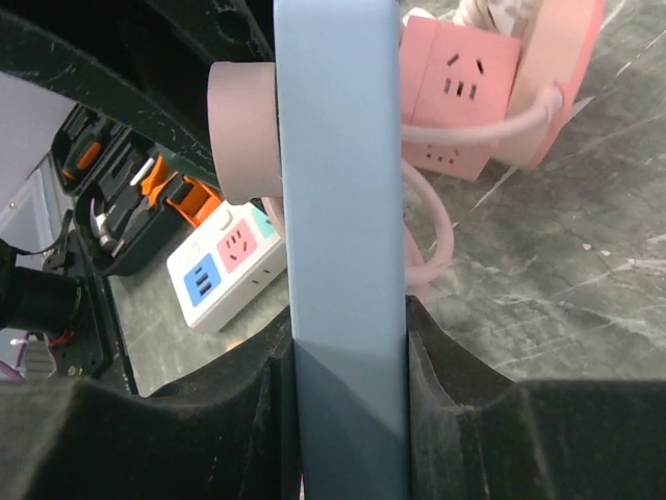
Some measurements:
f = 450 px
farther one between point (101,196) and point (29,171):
Point (29,171).
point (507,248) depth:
27.3 cm.
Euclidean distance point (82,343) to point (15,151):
35.9 cm.
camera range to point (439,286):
29.1 cm.
